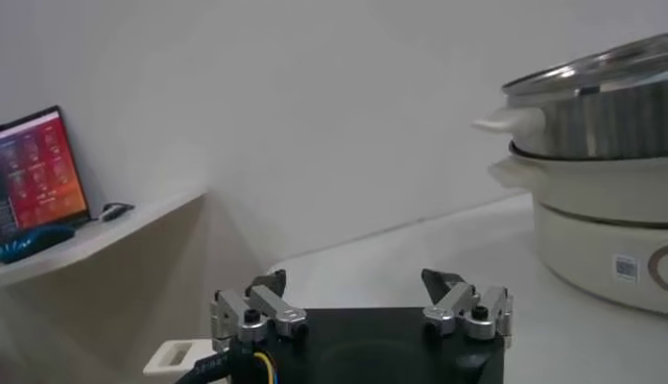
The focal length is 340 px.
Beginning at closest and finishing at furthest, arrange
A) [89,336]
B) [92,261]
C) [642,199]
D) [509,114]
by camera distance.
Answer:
[642,199]
[509,114]
[92,261]
[89,336]

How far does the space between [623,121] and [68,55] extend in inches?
36.62

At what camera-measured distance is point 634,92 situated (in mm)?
248

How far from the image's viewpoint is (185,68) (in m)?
0.685

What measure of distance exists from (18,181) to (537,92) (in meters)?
1.007

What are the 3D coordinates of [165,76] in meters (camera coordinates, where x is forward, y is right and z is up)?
(0.694, -0.351, 0.242)

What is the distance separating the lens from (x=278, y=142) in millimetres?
701

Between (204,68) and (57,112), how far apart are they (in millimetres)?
358

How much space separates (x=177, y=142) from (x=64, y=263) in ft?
1.229

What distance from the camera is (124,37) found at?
2.245 ft

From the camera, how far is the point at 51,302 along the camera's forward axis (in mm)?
877

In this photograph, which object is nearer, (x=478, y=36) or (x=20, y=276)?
(x=20, y=276)

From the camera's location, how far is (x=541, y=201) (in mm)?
368

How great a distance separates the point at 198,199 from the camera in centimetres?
75.4

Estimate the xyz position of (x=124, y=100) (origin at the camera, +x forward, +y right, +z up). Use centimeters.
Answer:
(71.7, -44.9, 20.0)

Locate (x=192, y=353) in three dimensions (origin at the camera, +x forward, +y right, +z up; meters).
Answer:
(0.338, -0.144, -0.157)

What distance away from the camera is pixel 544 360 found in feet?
0.997

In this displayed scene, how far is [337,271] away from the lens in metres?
0.616

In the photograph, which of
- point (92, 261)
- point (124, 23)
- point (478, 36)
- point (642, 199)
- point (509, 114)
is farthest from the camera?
point (92, 261)

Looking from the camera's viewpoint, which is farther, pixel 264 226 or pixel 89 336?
pixel 89 336

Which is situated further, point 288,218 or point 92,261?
point 92,261

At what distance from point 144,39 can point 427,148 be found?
0.605 metres

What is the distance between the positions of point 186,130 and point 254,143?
0.149m
